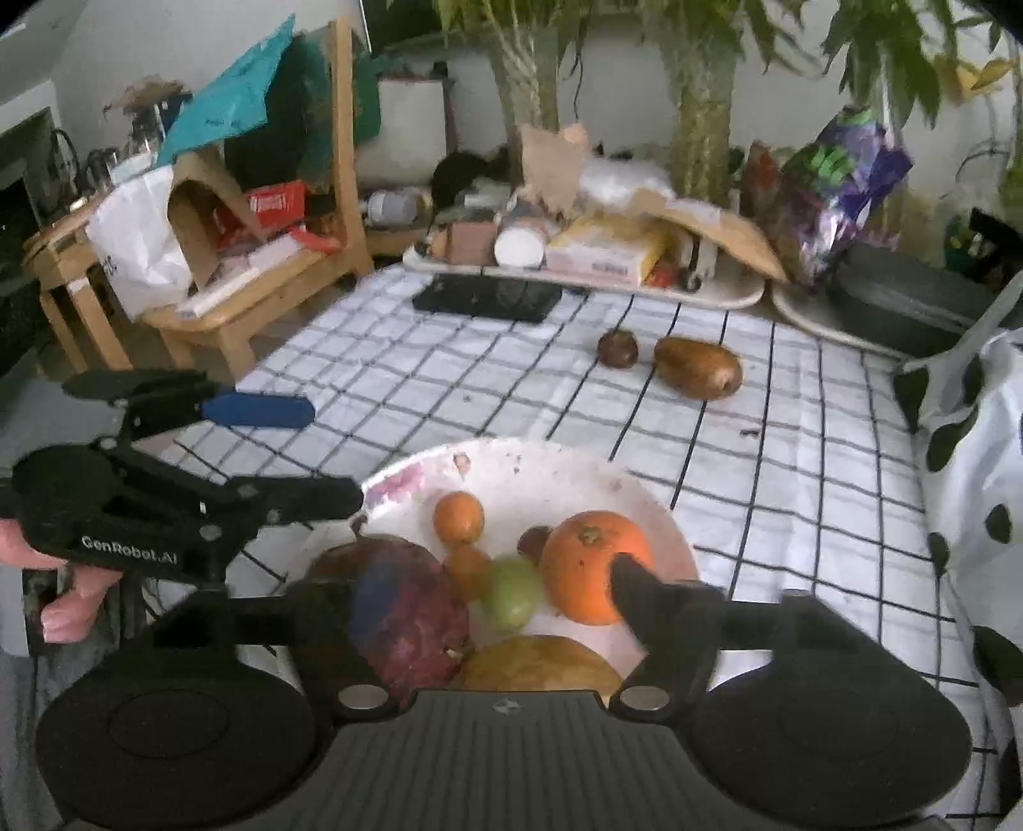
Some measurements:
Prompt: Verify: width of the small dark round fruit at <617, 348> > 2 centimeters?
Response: yes

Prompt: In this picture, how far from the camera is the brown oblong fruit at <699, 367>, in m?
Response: 0.311 meters

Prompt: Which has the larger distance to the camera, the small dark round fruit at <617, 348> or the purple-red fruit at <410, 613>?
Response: the small dark round fruit

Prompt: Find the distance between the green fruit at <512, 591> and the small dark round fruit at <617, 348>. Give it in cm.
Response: 22.5 centimeters

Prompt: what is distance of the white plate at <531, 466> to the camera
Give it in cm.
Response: 27.4 centimeters

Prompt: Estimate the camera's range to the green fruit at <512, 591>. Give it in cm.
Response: 20.5 centimeters

